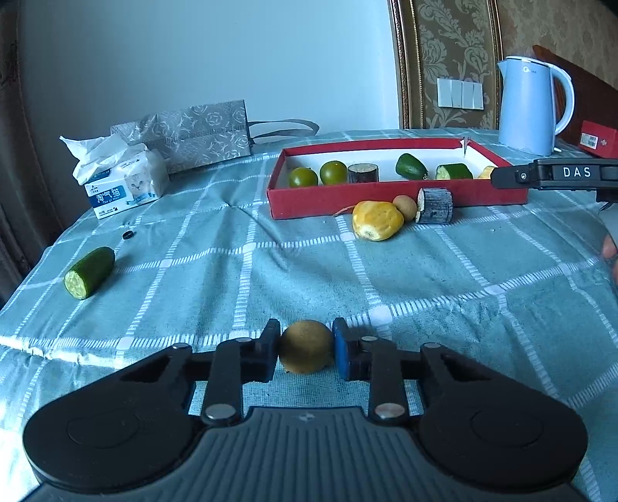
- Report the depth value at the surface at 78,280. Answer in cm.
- 21.3cm
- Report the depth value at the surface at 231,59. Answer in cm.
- 65.4cm
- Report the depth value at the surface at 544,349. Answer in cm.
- 12.6cm
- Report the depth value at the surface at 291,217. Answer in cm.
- 29.9cm
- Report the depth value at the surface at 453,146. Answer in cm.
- 41.6cm
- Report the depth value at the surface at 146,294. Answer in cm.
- 22.2cm
